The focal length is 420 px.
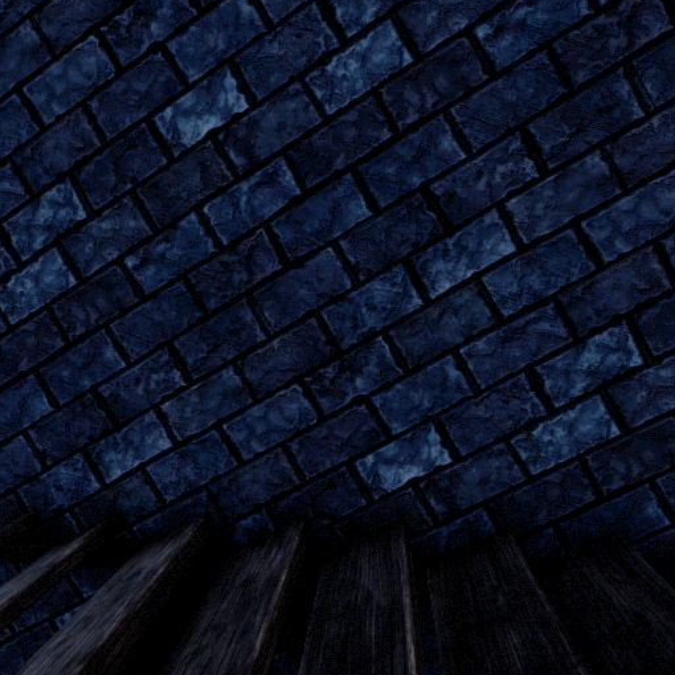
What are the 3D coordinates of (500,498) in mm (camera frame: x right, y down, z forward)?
(611, 601, 1571)

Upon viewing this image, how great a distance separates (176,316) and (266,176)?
633mm

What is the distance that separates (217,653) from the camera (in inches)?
42.1

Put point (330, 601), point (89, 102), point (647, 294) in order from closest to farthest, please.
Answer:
point (330, 601) < point (647, 294) < point (89, 102)

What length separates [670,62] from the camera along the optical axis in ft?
4.59

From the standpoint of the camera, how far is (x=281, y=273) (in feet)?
5.22

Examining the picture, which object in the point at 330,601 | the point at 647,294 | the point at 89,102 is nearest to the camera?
the point at 330,601

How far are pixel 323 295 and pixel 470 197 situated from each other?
62 cm

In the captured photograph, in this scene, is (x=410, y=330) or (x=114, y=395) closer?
(x=410, y=330)

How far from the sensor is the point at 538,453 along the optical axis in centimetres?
154

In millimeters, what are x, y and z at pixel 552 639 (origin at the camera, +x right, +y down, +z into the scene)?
(548, 771, 1064)

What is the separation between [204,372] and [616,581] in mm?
1584

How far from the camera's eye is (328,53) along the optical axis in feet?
4.96

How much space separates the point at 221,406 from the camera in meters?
1.66

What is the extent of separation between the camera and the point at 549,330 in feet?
4.94

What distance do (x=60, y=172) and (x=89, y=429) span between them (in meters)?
1.02

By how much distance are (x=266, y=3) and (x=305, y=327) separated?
1.15 meters

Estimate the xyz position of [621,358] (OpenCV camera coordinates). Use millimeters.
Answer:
(998, 73, 1487)

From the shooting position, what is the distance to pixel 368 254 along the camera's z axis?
1.55 meters

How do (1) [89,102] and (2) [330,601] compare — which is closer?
(2) [330,601]

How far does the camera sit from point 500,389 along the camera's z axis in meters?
1.54

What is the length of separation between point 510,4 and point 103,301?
180 centimetres
